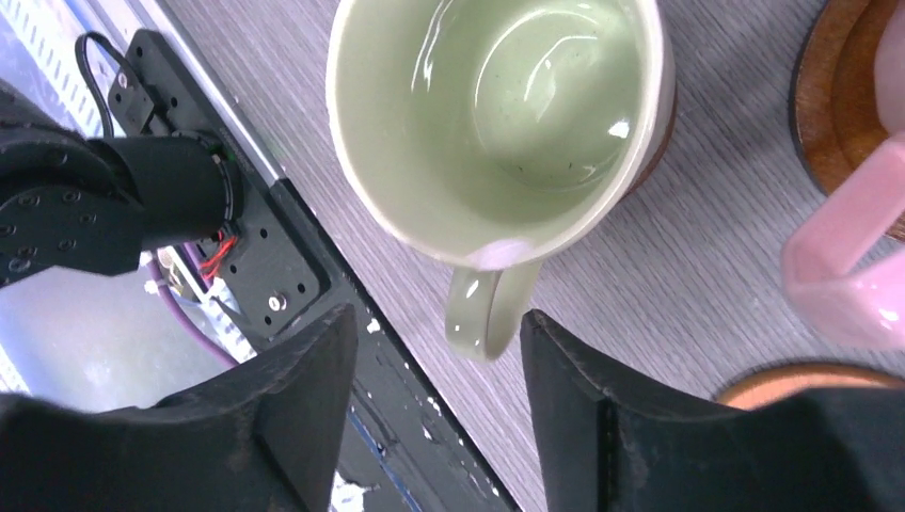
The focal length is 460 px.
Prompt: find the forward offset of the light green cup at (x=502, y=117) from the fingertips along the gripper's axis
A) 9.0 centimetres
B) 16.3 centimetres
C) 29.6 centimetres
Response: A) 9.0 centimetres

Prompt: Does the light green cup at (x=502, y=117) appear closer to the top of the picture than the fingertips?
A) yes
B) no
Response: A) yes

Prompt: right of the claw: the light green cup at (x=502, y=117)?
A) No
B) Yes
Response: B) Yes

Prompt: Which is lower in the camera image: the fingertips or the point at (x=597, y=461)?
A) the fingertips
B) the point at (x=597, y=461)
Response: B) the point at (x=597, y=461)

